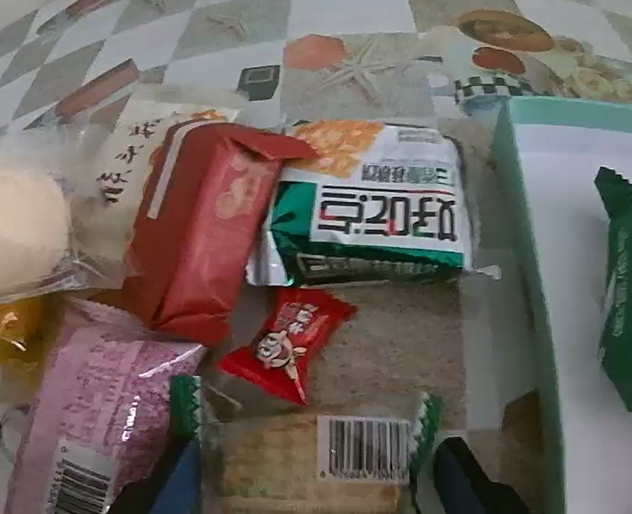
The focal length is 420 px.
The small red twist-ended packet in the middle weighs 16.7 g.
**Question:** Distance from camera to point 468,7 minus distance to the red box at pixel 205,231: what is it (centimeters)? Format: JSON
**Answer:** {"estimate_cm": 8.3}

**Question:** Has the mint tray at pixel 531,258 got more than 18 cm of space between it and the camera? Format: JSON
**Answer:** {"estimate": false}

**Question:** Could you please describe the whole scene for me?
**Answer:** Several wrapped items that look like snacks, in red, pink, green and clear packaging, lie on a patterned table covering. A pale green tray with a white interior is on the right, with a green packet partly in view inside it. Dark gripper tips can be seen at the bottom, on either side of a clear packet with green ends.

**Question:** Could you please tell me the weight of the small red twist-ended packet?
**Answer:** The small red twist-ended packet weighs 16.7 g.

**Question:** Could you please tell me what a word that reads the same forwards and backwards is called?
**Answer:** A word that reads the same forwards and backwards is called a palindrome.

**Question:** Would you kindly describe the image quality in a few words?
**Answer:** Rather dim and slightly blurry

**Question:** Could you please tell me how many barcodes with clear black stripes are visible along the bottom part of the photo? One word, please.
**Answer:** Two

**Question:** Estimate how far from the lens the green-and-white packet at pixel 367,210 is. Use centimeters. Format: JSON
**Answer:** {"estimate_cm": 12.0}

